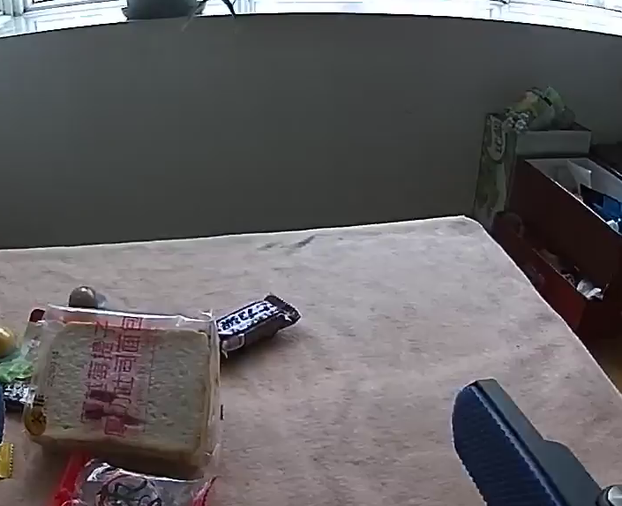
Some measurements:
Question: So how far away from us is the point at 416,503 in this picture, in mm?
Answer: Depth: 281 millimeters.

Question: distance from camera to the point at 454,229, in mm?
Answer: The point at 454,229 sits about 568 millimeters away.

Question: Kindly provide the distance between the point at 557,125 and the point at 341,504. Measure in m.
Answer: About 0.900 meters, straight-line.

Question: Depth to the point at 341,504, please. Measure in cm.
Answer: I'd say 27.9 centimeters.

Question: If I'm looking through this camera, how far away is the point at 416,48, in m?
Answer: It's roughly 0.926 meters from the lens.

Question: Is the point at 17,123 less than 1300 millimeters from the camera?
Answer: Yes

